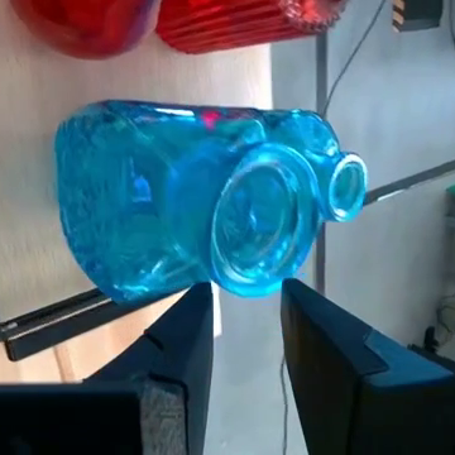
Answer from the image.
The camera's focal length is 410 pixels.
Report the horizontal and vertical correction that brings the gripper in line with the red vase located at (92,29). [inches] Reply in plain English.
2.2 inches left and 2.9 inches up to line up with the red vase located at (92,29).
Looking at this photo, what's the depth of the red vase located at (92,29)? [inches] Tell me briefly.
Approximately 6.3 inches.
